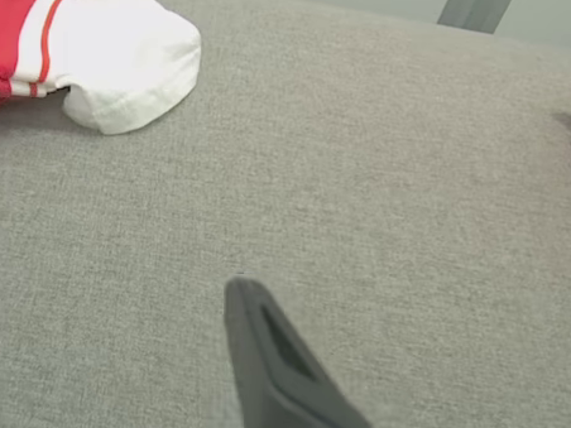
the spot at 437,6 depth estimate: 867 mm
the spot at 34,39 camera range: 287 mm
more remote of the spot at 462,337 and the spot at 257,90: The spot at 257,90
